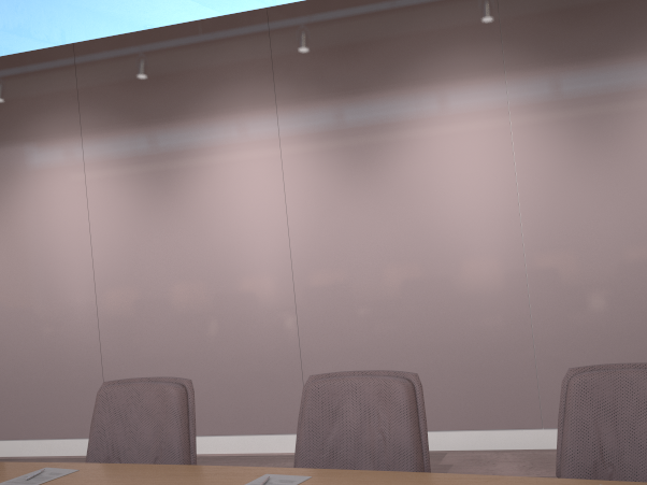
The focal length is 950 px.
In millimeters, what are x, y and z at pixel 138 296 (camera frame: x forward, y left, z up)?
(6884, 1337, -385)

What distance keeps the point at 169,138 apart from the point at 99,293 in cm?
126

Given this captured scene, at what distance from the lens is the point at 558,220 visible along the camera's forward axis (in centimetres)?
590

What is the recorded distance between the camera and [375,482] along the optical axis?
9.26 ft

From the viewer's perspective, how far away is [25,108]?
7.13m

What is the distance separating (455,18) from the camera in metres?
6.05

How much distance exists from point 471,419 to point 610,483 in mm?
3586

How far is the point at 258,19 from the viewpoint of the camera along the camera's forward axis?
648 centimetres

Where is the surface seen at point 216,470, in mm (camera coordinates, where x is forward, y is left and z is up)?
(3145, 349, -741)

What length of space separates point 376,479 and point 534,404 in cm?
337

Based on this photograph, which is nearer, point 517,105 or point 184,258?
point 517,105

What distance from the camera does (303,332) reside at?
21.3ft

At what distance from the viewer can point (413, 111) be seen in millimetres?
6164

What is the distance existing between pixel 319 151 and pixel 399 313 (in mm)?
1201

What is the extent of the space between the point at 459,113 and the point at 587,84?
80 centimetres

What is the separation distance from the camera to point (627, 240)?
578 centimetres

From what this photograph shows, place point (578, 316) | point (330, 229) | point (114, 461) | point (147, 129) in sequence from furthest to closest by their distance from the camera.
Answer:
point (147, 129) → point (330, 229) → point (578, 316) → point (114, 461)

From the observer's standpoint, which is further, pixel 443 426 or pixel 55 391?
pixel 55 391

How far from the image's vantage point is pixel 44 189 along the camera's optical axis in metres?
7.10

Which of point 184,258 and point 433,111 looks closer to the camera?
point 433,111

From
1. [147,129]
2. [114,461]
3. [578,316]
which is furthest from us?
[147,129]

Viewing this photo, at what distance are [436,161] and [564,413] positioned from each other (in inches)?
122

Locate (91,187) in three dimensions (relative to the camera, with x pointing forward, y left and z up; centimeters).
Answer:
(697, 170, 40)
